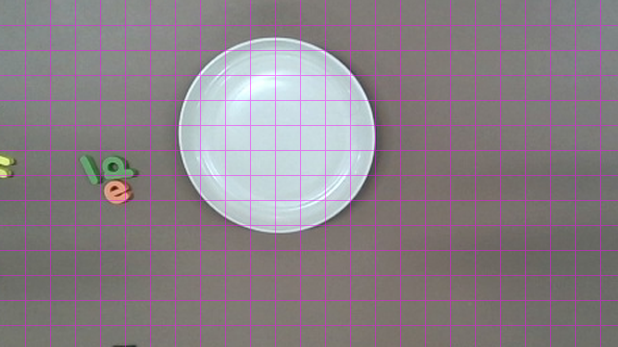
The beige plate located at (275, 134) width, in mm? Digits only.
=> 202
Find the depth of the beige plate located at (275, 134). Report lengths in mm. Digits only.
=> 551
